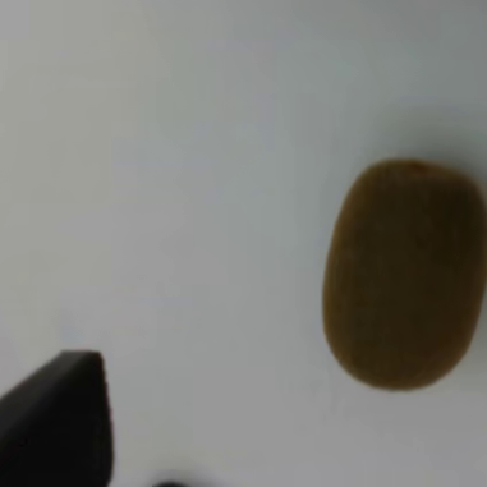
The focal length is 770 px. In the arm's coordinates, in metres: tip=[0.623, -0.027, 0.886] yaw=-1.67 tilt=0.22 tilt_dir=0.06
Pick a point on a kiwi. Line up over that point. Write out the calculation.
Kiwi: at (405, 274)
Where the gripper would land: (382, 217)
Error right in the image: about 0.008 m
Error up in the image: about -0.017 m
Image right, in the arm's axes = (cos(yaw), sin(yaw)) = (cos(-1.67), sin(-1.67)) = (-0.099, -0.995)
Image up, in the arm's axes = (-sin(yaw), cos(yaw)) = (0.995, -0.099)
Move = error right * image right + error up * image up = 0.008 * (-0.099, -0.995) + (-0.017) * (0.995, -0.099) = (-0.018, -0.006) m
Target = tip + move = (0.623, -0.027) + (-0.018, -0.006) = (0.605, -0.033) m
Length of the move = sqrt((-0.018)^2 + (-0.006)^2) = 0.019 m
Already lined up (within 0.02 m)? 0.019 < 0.02, so yes
